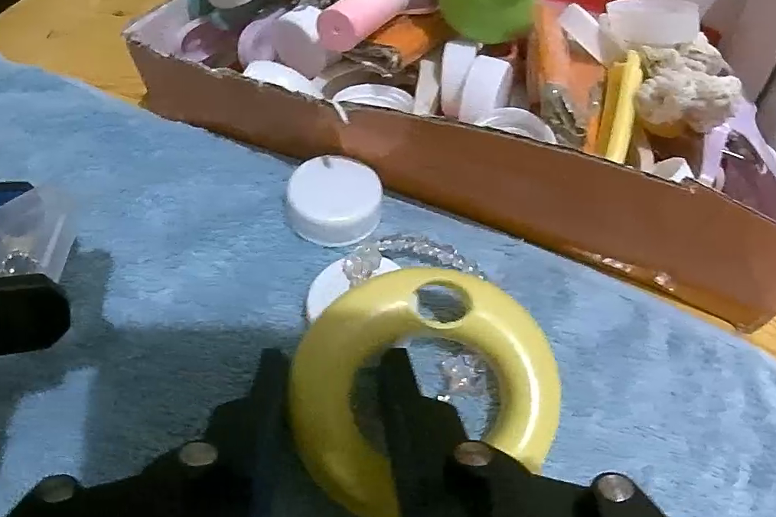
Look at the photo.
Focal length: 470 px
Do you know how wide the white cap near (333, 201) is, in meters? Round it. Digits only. 0.03
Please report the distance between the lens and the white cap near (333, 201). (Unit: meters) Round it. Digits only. 0.15
